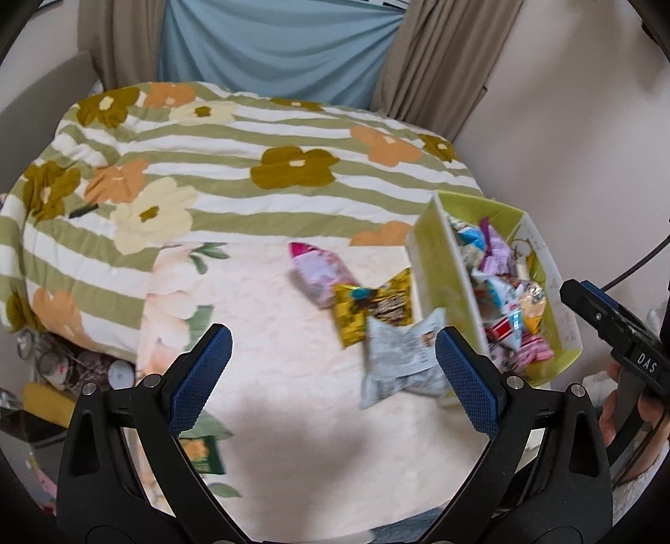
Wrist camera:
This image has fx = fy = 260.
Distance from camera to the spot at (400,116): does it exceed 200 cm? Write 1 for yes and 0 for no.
0
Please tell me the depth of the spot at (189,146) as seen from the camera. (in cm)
The spot at (189,146) sits about 73.6 cm away.
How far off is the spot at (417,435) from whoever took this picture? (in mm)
Roughly 282 mm.
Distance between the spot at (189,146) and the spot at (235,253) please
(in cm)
The distance is about 62.6 cm.
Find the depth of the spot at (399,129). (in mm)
Its depth is about 1173 mm.
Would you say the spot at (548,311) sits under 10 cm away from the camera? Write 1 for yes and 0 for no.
0
